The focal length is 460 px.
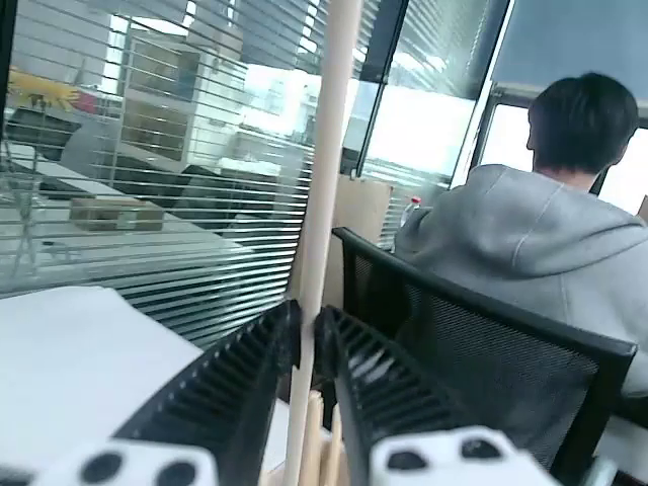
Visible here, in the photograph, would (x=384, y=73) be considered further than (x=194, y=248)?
Yes

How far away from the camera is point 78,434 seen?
0.418 meters

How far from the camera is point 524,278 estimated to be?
0.774 meters

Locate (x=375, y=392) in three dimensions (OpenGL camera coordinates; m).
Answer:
(0.008, -0.030, -0.092)

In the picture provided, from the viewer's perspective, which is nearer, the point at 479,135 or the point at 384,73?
the point at 384,73

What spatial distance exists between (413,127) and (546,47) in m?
0.773

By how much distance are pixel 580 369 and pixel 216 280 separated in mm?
774

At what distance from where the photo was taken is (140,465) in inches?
2.78

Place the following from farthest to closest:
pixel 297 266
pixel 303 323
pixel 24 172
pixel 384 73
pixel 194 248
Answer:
pixel 384 73 → pixel 297 266 → pixel 194 248 → pixel 24 172 → pixel 303 323

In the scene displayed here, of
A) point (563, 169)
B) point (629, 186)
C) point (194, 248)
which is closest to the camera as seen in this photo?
point (563, 169)

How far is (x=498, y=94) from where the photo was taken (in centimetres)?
200.4

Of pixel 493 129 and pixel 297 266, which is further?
pixel 493 129

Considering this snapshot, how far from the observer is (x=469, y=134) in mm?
1990

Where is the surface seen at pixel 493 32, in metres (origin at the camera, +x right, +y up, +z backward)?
(0.669, 0.885, -1.927)

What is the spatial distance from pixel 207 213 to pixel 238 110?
23.8cm

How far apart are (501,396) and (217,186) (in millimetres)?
708

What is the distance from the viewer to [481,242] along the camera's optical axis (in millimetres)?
816

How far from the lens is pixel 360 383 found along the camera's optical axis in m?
0.095

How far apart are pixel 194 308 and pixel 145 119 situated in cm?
42.6

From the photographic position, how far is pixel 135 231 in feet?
2.958

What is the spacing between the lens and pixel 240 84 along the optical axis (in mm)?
1003

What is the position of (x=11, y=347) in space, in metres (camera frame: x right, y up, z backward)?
(-0.359, -0.116, -0.508)

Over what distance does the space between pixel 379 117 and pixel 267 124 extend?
1.609ft
